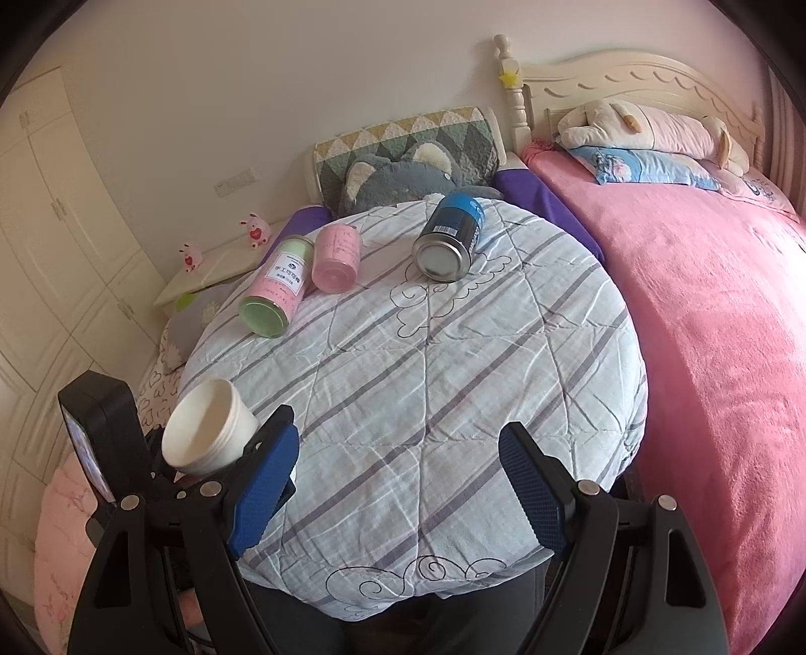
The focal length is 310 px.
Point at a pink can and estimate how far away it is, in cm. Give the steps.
Pixel: (337, 253)
Endpoints: (314, 256), (360, 261)
Size in the image = √((360 − 314)² + (261 − 256)²) = 46 px
Physical size ≈ 5.5 cm
Depth = focal length × physical size ÷ size in the image = 310 × 5.5 ÷ 46 = 37.1 cm
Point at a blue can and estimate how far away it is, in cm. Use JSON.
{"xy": [443, 251], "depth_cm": 30.2}
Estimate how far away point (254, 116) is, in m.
0.97
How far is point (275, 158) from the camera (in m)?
1.14
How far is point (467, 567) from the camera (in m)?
0.16
